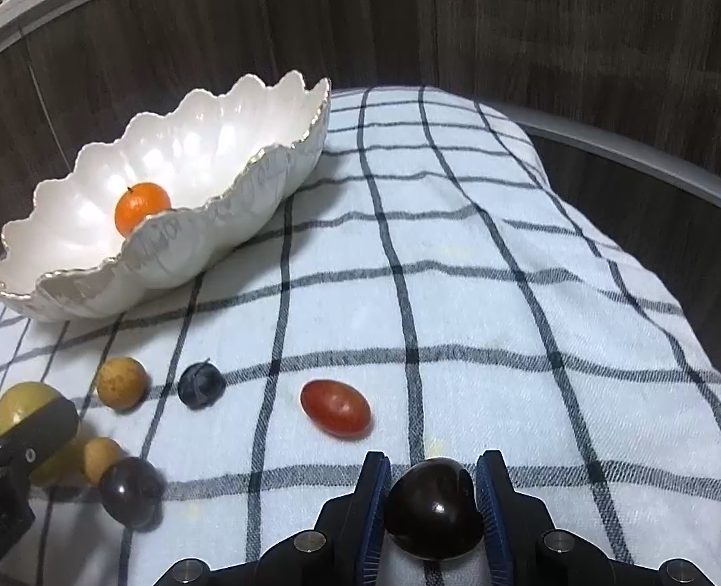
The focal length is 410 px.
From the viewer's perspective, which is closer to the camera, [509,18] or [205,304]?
[205,304]

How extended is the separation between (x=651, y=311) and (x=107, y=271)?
10.15 inches

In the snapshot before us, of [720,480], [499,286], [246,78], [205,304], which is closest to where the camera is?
[720,480]

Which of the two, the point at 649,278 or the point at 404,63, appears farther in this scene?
the point at 404,63

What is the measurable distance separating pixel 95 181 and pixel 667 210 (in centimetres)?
63.9

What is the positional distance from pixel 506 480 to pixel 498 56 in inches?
20.90

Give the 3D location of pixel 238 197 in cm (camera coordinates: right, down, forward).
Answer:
(-6.1, -4.7, 19.5)

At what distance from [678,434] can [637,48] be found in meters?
0.438

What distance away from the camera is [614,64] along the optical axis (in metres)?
0.359

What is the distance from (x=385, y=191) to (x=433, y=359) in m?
0.140

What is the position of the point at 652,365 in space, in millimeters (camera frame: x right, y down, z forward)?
(115, 26, 133)

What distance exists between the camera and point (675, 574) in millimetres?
45

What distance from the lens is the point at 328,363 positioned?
176mm

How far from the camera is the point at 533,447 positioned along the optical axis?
0.126 metres

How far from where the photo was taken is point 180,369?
0.193m

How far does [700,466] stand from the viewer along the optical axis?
3.70 inches

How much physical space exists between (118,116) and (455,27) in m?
0.531

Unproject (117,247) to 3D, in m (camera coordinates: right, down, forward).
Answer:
(-0.194, -0.042, 0.288)

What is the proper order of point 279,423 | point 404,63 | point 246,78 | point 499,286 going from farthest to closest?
point 404,63 → point 246,78 → point 499,286 → point 279,423

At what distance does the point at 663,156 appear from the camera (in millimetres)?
381

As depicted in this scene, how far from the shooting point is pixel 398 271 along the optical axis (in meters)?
0.208

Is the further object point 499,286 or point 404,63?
point 404,63

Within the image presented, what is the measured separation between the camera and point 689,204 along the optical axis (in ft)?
1.255
